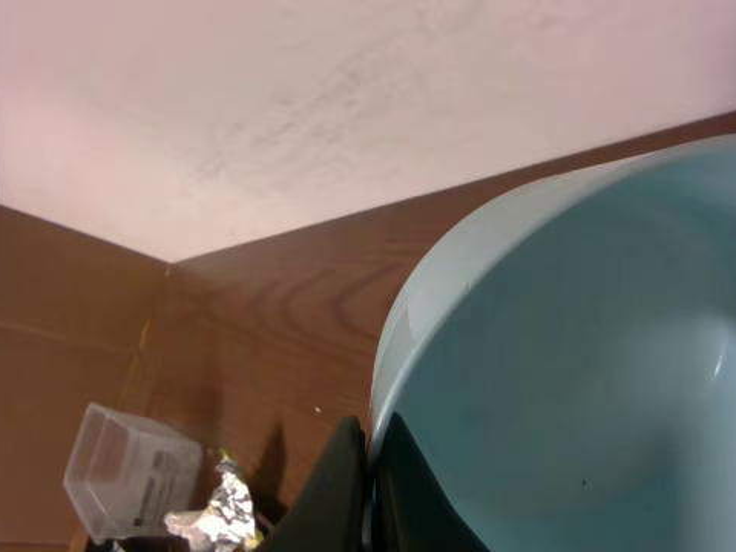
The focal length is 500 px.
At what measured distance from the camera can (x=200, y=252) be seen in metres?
0.921

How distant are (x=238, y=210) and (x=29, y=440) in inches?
27.07

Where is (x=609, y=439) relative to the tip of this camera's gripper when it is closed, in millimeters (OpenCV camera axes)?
(73, 13, 51)

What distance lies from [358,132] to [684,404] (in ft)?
0.974

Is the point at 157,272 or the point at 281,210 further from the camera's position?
the point at 157,272

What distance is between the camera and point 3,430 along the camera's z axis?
90.3 centimetres

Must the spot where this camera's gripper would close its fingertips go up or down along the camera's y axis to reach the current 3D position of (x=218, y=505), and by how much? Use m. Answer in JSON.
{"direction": "down", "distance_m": 0.199}

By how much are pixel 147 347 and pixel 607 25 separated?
1027 mm

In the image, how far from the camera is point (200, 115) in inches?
16.23

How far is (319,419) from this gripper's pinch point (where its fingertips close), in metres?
0.396

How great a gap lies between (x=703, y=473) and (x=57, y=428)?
1.102m

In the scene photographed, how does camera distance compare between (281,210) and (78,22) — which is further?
(281,210)

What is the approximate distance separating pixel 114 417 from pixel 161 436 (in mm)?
129

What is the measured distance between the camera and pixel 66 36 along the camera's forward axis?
0.347 meters

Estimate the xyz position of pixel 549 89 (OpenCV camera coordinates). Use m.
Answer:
(0.105, -0.108, 0.289)

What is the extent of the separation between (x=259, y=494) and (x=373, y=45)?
44.2cm

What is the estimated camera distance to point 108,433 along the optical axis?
0.811 meters

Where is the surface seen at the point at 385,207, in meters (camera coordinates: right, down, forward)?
(0.018, -0.069, 0.504)

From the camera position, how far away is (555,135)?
33.0cm

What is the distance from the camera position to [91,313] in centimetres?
100.4

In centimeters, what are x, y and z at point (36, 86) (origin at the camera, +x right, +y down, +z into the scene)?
(-29.6, -16.9, 43.1)

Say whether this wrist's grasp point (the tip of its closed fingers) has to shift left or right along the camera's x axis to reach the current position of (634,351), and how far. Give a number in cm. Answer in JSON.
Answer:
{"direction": "right", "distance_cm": 7.8}

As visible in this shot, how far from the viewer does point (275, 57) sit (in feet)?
1.041

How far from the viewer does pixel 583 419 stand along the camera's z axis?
0.474 ft

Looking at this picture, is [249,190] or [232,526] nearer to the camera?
[232,526]

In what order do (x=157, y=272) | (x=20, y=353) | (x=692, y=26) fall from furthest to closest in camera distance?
(x=157, y=272)
(x=20, y=353)
(x=692, y=26)

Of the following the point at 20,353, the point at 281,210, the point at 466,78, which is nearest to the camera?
the point at 466,78
